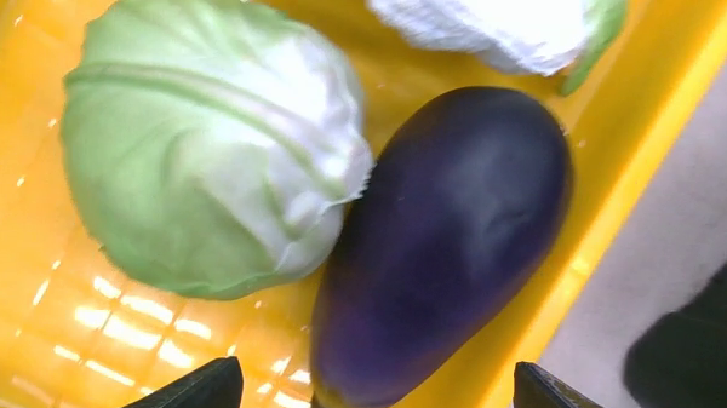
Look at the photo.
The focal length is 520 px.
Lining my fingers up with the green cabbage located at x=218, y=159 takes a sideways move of 0.044 m left.
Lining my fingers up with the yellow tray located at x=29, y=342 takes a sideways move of 0.149 m left.
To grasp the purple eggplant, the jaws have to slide right.
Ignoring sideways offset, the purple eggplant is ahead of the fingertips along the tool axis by 0.039 m.
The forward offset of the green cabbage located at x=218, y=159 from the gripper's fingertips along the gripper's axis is 0.042 m.
